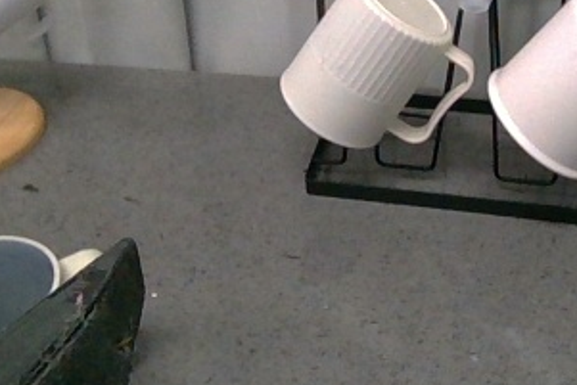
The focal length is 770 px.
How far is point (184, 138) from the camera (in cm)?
62.2
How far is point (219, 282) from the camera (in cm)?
48.5
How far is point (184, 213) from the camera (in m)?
0.542
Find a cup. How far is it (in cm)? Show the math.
Position in the image: (380, 39)
Opposite edges: (330, 141), (432, 2)
Apparent size = √((432 - 330)² + (141 - 2)²) = 172 px
Actual size ≈ 11.5 cm
Depth = focal length · actual size / apparent size = 770 · 11.5 / 172 = 51.5 cm
